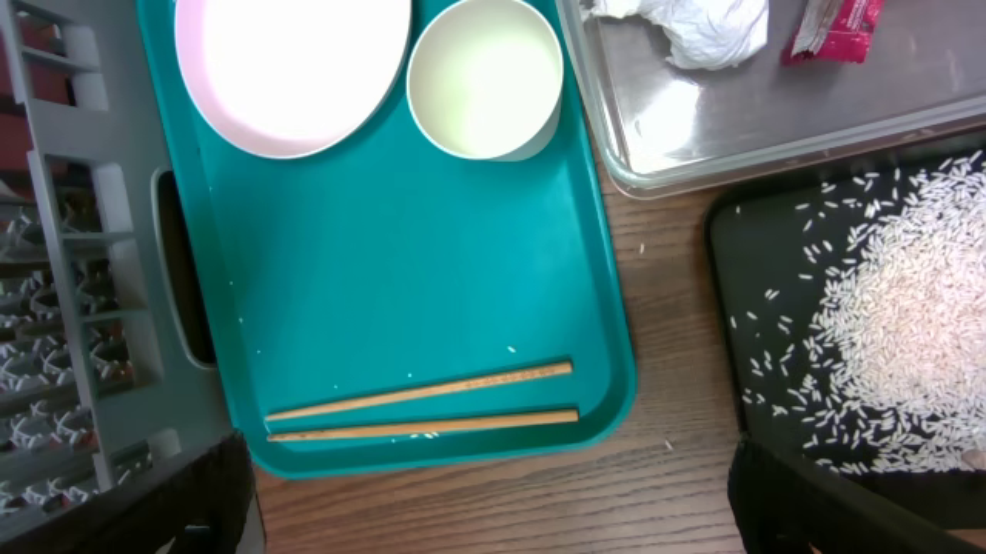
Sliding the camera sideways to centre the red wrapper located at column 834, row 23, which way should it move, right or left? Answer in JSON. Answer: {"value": "right"}
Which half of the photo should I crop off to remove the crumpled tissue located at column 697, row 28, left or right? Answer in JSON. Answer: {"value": "right"}
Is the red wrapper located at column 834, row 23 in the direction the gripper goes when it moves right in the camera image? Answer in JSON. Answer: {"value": "yes"}
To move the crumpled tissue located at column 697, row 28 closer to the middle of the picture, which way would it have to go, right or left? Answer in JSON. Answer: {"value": "left"}
